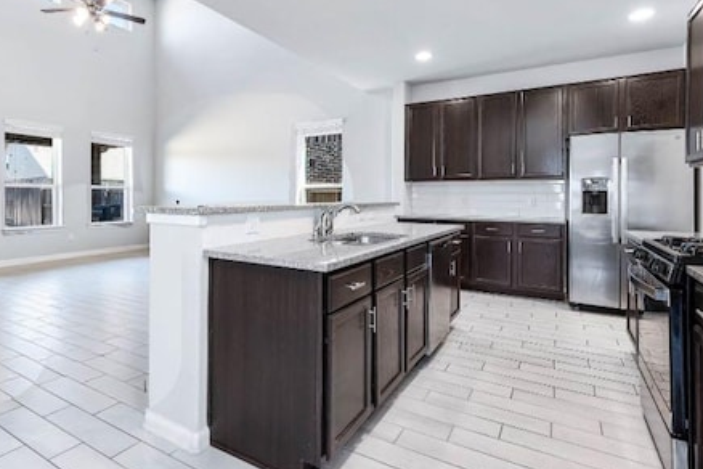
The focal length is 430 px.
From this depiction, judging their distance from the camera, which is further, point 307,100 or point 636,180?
point 307,100

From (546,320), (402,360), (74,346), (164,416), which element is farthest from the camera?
(546,320)

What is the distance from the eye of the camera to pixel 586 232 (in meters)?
4.76

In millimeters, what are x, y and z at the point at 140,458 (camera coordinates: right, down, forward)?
(-969, 1010, 1950)

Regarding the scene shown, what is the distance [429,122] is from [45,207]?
6.50 meters

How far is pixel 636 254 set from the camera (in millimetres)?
2755

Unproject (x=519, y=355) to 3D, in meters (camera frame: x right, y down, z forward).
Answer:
(1.20, 0.87, 3.48)

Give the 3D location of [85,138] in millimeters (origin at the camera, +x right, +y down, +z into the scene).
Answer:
(-4920, -1766, 7318)

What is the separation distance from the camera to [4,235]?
20.4 feet

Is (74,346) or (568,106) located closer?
(74,346)

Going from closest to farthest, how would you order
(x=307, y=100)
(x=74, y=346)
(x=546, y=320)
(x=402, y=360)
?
(x=402, y=360) < (x=74, y=346) < (x=546, y=320) < (x=307, y=100)

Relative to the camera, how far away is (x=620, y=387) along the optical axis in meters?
3.02

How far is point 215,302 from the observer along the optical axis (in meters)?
2.02

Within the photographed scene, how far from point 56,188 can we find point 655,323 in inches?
322

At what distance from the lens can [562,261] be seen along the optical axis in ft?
16.3

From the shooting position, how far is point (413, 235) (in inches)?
119

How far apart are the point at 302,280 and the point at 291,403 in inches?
20.5

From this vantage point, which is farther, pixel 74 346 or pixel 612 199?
pixel 612 199

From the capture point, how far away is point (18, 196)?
6469 mm

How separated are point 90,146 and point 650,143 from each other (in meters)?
8.30

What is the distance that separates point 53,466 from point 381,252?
177 centimetres

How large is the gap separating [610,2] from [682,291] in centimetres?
278

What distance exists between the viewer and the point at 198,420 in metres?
2.05
